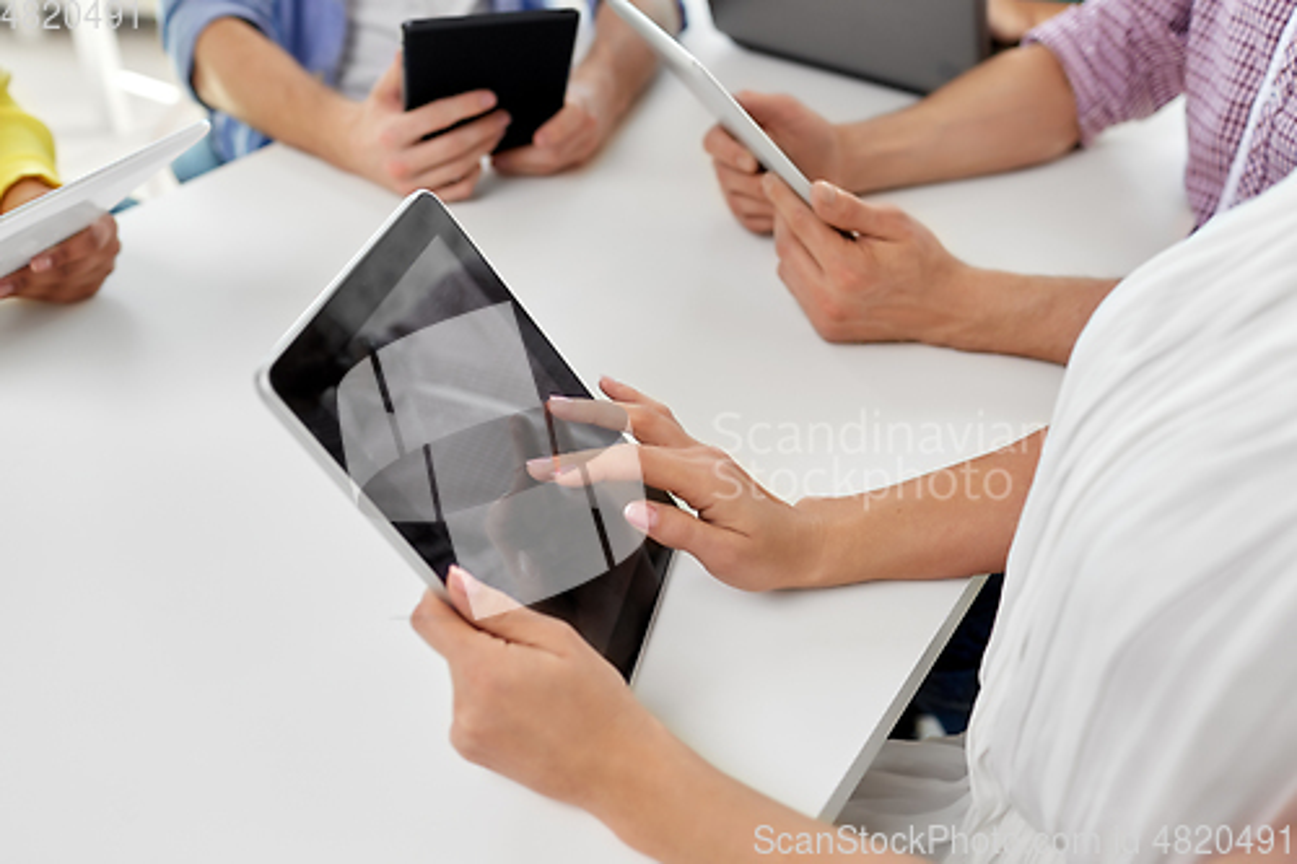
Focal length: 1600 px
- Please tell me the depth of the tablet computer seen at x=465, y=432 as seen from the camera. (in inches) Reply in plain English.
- The distance between the camera and the tablet computer seen at x=465, y=432 comes out to 29.8in.
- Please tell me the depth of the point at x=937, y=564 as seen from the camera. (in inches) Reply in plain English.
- The distance between the camera and the point at x=937, y=564 comes out to 33.0in.
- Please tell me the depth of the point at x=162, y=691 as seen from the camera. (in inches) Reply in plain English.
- The distance between the camera and the point at x=162, y=691 comes out to 31.0in.
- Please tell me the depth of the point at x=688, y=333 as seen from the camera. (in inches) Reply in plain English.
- The distance between the camera and the point at x=688, y=333 comes out to 39.8in.
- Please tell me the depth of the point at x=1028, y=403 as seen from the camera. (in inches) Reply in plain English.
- The distance between the camera and the point at x=1028, y=403 comes out to 37.8in.
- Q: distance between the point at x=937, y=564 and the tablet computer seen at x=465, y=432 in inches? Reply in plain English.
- Straight-line distance, the point at x=937, y=564 to the tablet computer seen at x=465, y=432: 10.3in.
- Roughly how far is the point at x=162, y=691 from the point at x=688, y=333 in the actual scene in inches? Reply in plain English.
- The Euclidean distance from the point at x=162, y=691 to the point at x=688, y=333 measures 15.6in.
